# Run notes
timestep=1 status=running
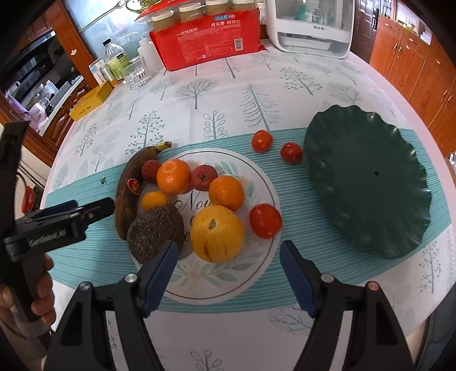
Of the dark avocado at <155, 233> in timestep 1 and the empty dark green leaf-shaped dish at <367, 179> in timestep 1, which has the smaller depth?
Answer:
I'd say the dark avocado.
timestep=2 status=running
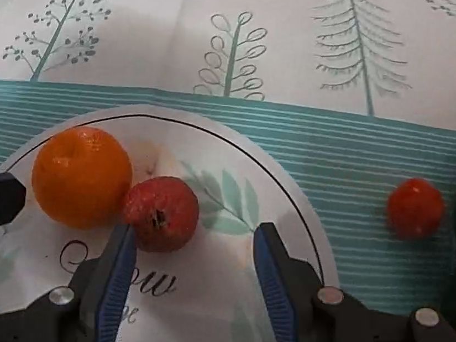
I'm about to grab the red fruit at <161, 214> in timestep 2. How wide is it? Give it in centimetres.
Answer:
Approximately 3.0 centimeters.
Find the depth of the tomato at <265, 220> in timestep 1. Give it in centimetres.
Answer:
It's roughly 16.8 centimeters from the lens.
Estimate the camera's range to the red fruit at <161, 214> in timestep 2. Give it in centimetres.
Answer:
The camera is 12.7 centimeters from the red fruit at <161, 214> in timestep 2.
